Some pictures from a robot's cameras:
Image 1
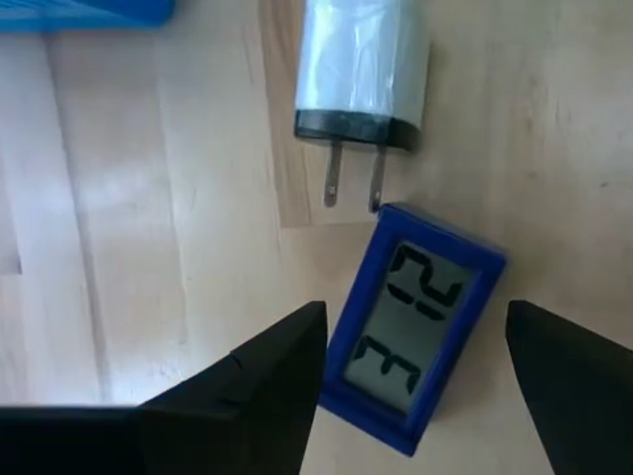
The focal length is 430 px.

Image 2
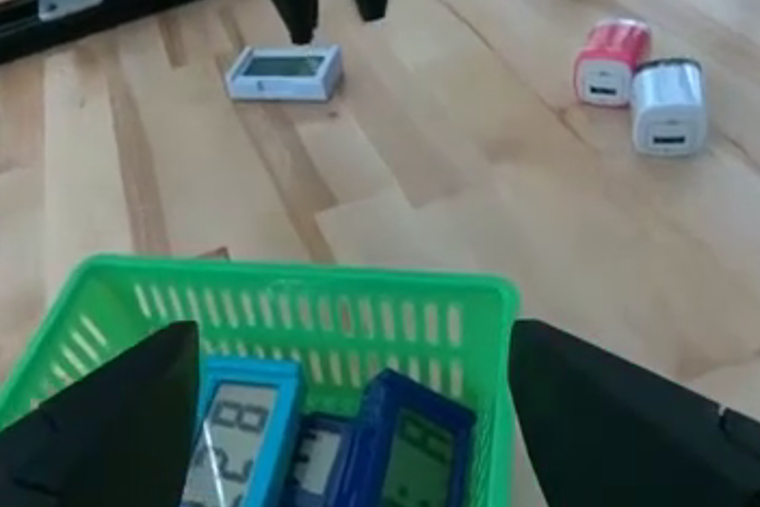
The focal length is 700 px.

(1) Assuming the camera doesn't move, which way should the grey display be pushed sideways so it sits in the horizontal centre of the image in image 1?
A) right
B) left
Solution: B
